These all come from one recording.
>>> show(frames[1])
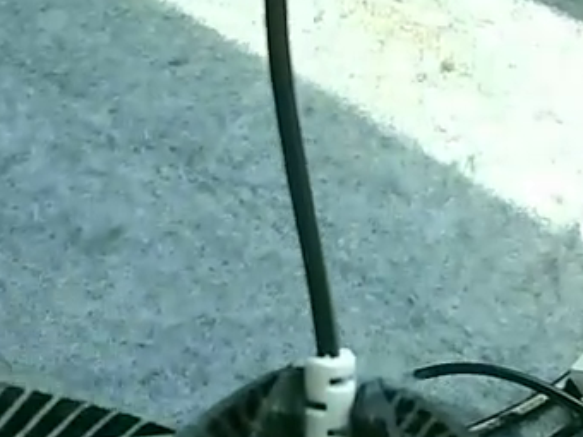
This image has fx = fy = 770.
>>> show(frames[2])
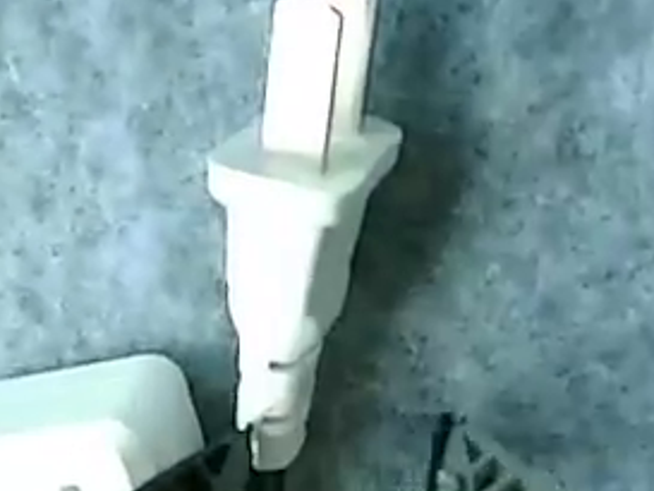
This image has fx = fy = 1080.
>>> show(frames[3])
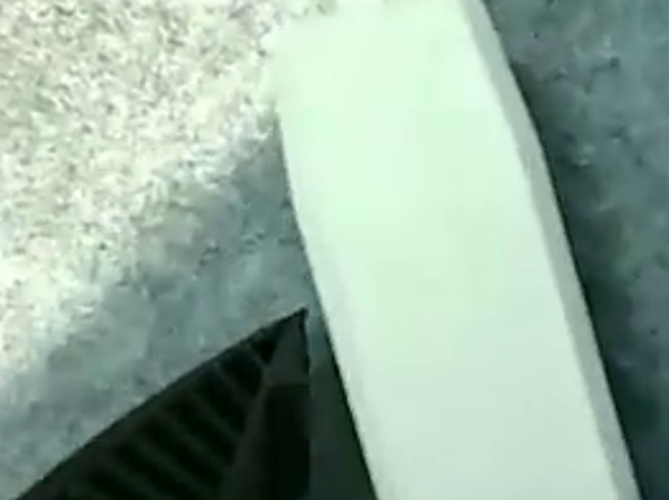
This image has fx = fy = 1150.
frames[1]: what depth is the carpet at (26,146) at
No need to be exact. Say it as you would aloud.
thirty-two centimetres

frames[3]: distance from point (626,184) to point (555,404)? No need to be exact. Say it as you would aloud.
three centimetres

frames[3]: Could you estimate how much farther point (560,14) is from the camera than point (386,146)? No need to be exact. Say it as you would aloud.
two centimetres

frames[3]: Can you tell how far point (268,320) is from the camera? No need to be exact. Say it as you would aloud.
twelve centimetres

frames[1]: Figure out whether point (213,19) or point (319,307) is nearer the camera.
point (319,307)

